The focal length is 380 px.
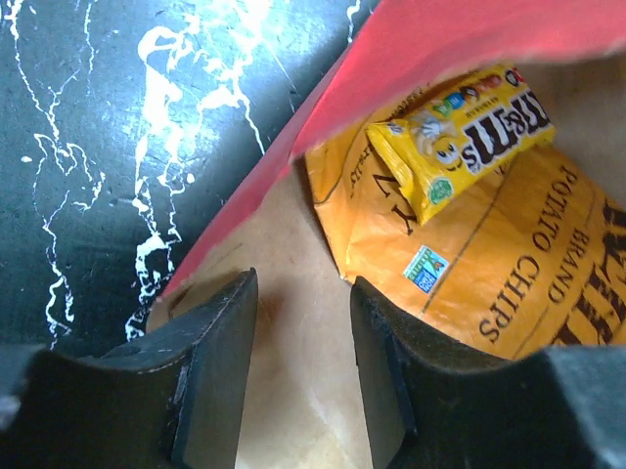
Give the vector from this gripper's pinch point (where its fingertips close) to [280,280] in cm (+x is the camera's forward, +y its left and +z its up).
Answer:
(4.8, 1.1, -0.4)

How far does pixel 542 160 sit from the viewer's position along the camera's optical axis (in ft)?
0.819

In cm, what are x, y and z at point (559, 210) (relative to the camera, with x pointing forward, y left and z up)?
(23.8, -15.9, 1.7)

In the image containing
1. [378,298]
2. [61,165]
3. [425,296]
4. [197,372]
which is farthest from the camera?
[425,296]

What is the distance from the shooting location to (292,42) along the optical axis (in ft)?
0.691

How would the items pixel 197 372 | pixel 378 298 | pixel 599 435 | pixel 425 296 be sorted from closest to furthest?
pixel 599 435 < pixel 197 372 < pixel 378 298 < pixel 425 296

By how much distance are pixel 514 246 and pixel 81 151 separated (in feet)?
0.777

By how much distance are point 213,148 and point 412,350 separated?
15.8 cm

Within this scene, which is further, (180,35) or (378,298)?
(180,35)

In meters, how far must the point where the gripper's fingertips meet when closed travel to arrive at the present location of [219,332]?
0.061

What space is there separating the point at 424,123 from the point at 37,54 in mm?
190

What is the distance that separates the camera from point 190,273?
0.586ft

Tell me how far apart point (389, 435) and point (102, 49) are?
19.8 centimetres

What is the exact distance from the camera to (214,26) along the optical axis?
0.639ft

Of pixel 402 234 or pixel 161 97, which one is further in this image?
pixel 402 234

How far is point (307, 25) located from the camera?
213 mm

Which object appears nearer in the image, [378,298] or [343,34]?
[378,298]

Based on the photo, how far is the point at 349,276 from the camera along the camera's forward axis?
0.207 meters

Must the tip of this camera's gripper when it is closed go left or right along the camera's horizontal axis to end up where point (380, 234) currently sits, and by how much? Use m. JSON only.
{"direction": "right", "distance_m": 0.043}

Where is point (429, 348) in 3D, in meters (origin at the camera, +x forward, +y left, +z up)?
(0.078, -0.025, -0.023)

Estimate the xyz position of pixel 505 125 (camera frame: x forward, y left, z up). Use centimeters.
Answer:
(21.9, -11.5, 6.4)

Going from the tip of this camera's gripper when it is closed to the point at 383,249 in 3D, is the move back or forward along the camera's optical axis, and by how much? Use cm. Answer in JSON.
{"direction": "forward", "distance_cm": 6.5}

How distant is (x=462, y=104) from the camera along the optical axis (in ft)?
0.710

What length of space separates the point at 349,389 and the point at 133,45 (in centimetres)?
20.8

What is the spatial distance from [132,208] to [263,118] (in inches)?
3.26

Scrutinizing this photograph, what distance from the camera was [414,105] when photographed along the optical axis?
0.222 meters

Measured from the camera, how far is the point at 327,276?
0.208 m
